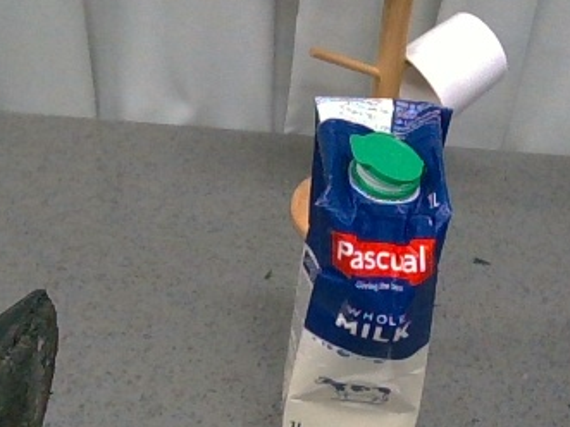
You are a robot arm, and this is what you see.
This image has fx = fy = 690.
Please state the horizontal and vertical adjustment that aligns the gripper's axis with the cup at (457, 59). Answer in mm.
125 millimeters to the right; 102 millimeters down.
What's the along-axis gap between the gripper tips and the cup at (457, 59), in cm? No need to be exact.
41 centimeters.
